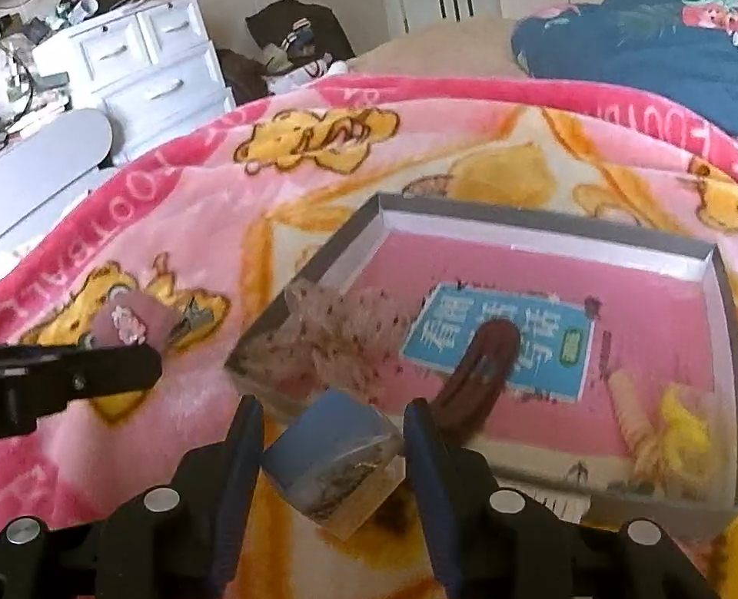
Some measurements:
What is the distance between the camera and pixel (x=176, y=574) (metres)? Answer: 0.059 metres from the camera.
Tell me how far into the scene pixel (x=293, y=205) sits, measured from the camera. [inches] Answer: 19.7 inches.
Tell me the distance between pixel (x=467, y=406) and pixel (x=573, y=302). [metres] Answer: It comes to 0.124 metres.
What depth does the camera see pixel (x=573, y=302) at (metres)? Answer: Roughly 0.327 metres.
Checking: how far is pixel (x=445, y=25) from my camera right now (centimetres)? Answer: 140.2 centimetres.
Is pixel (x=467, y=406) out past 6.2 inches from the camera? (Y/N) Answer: Y
